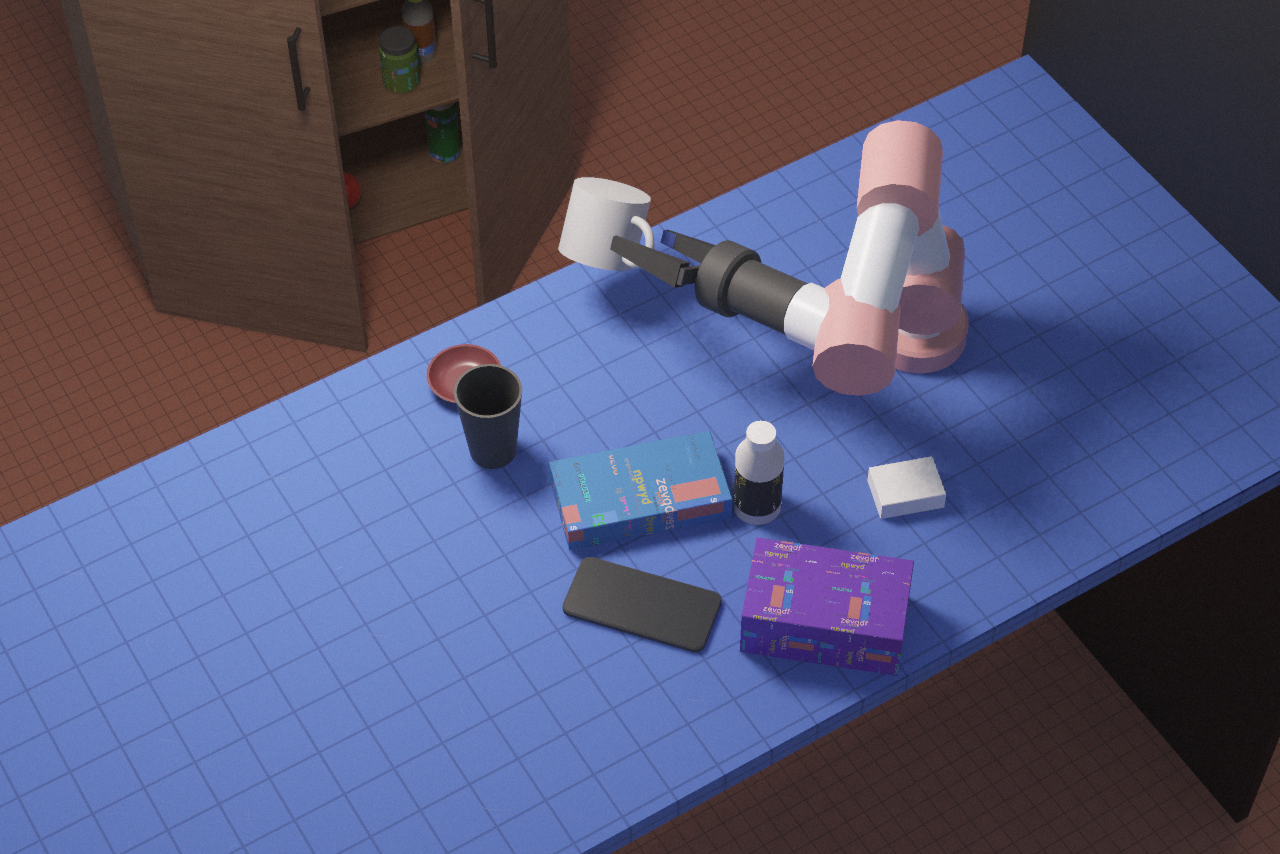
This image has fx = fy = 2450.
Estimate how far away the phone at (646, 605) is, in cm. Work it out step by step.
Real size ≈ 15.2 cm
Edges: (571, 584), (713, 624)
Apparent size = sqrt((713 - 571)^2 + (624 - 584)^2) = 148 px
Distance = focal length * real size / apparent size = 2450 * 15.2 / 148 = 251.6 cm
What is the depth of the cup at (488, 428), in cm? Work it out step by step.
Real size ≈ 11.3 cm
Edges: (488, 364), (488, 468)
Apparent size = 468 - 364 = 104 px
Distance = focal length * real size / apparent size = 2450 * 11.3 / 104 = 266.2 cm
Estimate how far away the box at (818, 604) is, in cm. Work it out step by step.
Real size ≈ 15.9 cm
Edges: (746, 594), (905, 618)
Apparent size = sqrt((905 - 746)^2 + (618 - 594)^2) = 161 px
Distance = focal length * real size / apparent size = 2450 * 15.9 / 161 = 242.0 cm
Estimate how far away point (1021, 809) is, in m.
3.407
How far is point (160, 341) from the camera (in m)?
3.926
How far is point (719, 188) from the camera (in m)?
4.123
